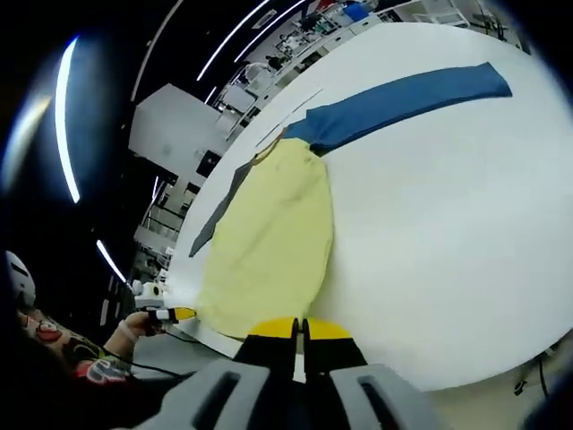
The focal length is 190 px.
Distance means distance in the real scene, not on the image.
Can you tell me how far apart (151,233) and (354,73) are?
21.057ft

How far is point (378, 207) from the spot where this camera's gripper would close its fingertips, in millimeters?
94

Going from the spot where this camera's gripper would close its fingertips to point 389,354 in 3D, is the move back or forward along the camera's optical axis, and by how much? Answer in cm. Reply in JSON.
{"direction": "back", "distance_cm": 3.9}

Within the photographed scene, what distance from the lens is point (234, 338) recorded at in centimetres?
21.5

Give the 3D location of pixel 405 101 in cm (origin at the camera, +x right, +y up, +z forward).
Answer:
(13.1, 15.3, 16.1)

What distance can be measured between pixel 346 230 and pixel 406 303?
82 millimetres

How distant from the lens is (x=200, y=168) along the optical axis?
253.4 cm

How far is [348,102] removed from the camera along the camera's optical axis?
0.26 m

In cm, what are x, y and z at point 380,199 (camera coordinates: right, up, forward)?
(7.0, 2.4, 14.7)

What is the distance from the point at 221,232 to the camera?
41.0cm

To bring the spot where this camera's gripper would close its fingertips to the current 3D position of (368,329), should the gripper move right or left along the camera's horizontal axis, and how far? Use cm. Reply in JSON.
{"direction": "right", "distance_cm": 3.7}

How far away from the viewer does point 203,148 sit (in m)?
2.55

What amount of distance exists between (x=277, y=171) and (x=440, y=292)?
298mm

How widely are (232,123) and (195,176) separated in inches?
47.40

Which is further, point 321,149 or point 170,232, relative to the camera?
point 170,232

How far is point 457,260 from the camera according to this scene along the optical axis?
82 mm

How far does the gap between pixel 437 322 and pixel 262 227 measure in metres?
0.23

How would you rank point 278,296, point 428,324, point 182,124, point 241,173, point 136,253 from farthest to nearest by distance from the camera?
point 136,253 > point 182,124 > point 241,173 > point 278,296 > point 428,324

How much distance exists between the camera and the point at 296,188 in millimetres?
236

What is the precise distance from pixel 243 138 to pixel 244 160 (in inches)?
15.93

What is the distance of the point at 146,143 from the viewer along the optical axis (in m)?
2.26

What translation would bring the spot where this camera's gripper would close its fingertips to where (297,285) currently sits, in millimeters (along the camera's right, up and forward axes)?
(-10, 5, 34)

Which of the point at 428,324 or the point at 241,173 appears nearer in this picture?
the point at 428,324

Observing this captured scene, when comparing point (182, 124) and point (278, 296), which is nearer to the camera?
point (278, 296)

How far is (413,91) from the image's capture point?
0.16 metres

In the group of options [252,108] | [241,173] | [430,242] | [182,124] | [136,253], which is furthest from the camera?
[136,253]

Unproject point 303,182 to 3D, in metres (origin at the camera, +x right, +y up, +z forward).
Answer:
(0.008, 0.059, 0.235)
